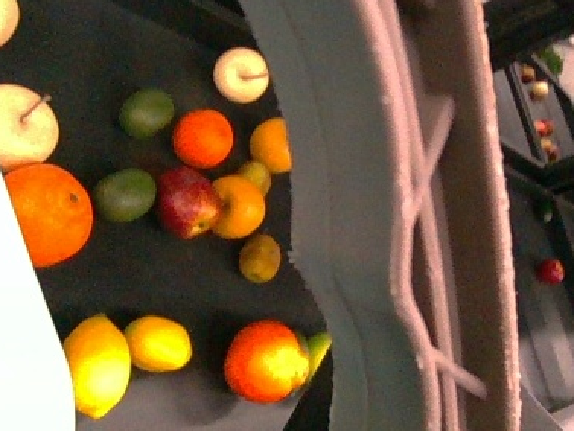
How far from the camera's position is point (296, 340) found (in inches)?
28.35

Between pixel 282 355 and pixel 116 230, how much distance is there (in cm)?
22.9

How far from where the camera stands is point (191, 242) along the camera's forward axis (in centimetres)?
75.9

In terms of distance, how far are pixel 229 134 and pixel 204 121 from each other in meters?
0.039

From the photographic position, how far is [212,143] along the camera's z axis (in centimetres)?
76.8

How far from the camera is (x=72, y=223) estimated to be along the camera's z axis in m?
0.565

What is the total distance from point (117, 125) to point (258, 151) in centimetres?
22.4

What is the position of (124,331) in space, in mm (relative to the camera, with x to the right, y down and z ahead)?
(-165, 118, 643)

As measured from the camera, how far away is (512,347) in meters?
0.064

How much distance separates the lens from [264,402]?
0.701m

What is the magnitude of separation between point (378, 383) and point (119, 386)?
560 millimetres

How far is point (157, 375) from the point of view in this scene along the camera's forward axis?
2.161 ft

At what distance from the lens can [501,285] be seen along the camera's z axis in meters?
0.063

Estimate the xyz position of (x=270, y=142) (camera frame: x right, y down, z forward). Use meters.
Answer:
(-0.023, -0.106, 0.882)

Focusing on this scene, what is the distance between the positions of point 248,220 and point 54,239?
0.857ft

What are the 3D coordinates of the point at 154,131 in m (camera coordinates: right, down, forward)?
(-0.159, -0.102, 0.751)

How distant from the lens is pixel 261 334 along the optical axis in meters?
0.706
